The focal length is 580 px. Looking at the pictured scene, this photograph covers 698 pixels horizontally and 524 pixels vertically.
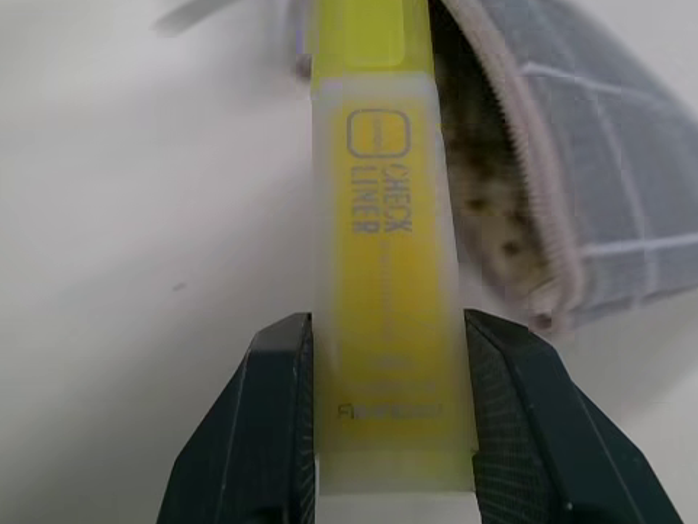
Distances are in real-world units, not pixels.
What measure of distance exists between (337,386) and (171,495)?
3.0 centimetres

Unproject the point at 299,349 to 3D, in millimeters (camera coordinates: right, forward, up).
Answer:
(-7, 79, -12)

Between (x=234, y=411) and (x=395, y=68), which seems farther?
(x=395, y=68)

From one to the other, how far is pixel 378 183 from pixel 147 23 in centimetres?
18.4

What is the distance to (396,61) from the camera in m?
0.106

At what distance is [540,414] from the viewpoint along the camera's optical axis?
6.5 cm

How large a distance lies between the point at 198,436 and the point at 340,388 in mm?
24

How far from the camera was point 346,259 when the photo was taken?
0.297 feet

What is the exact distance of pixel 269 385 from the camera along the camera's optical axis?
0.071 meters

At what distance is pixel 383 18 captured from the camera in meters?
0.110

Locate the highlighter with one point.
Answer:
(378, 250)

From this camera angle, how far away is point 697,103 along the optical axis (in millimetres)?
207

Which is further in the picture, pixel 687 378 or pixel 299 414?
pixel 687 378

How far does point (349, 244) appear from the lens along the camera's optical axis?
0.299 feet

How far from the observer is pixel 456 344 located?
0.086 meters

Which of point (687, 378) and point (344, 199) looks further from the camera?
point (687, 378)

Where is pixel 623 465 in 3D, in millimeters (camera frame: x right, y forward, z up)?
(30, 61, -22)

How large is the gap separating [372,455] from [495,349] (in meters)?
0.023
